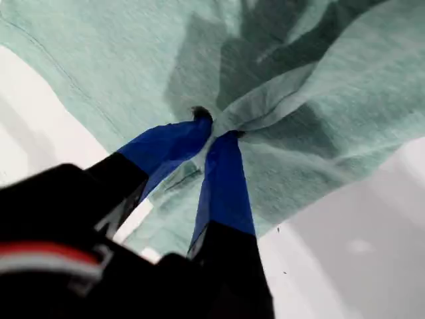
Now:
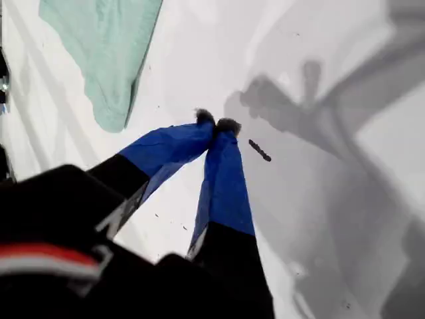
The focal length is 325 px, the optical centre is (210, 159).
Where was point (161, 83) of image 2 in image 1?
[305, 253]
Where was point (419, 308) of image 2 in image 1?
out of view
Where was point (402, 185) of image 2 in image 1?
out of view
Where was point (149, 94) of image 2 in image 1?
[276, 249]
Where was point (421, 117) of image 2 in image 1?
out of view
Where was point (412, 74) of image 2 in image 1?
out of view
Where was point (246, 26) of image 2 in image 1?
out of view
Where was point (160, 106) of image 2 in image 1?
[293, 266]
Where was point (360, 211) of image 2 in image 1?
out of view
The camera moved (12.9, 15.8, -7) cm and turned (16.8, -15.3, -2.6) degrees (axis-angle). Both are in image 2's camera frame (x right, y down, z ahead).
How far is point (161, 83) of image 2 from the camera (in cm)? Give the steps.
In image 1: (305, 253)
Lens distortion: small
With the camera's turn undone = (305, 253) rotated by (-16.8, 15.3, 2.6) degrees = (428, 401)
Parallax in y = 401 - 83 = 318 px
Pixels from centre = 401 - 159 = 242 px
Depth = (focal length * move down - pixels from centre * move ahead) / parallax = (325 * 15.8 - 242 * (-7)) / 318 = (5135 - (-1694)) / 318 = 6829 / 318 = 21.5 cm
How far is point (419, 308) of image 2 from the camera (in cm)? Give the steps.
In image 1: out of view, so can't triangulate
Depth: about 13.2 cm
